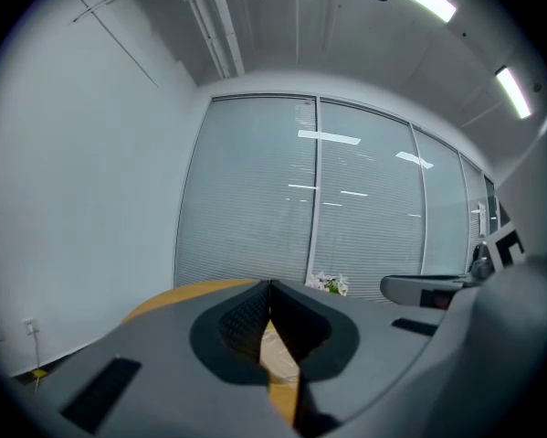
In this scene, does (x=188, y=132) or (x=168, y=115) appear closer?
(x=168, y=115)

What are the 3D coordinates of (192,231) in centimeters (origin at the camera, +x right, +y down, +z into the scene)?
(-63.7, 10.3, 98.1)

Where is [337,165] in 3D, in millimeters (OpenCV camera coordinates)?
(495, -407, 974)

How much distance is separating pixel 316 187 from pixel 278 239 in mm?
463

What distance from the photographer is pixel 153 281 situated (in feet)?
2.647

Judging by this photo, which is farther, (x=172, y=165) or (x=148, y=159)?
(x=172, y=165)

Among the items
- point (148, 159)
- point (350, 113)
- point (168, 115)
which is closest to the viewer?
point (148, 159)

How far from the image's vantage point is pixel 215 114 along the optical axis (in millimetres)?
1032

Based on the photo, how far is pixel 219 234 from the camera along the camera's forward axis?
0.973 meters

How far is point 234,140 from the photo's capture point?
1.011 m

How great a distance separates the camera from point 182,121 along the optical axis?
0.972 meters

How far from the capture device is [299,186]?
0.979 metres

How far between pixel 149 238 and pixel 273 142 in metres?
1.203

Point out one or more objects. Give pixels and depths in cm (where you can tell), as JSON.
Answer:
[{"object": "tray", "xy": [280, 352]}, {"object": "flowers", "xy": [328, 283], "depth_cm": 53.5}]

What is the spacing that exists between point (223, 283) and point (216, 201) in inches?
23.74

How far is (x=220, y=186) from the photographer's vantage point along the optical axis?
0.993m

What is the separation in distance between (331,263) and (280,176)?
29.01 inches

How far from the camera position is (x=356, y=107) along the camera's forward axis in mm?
990
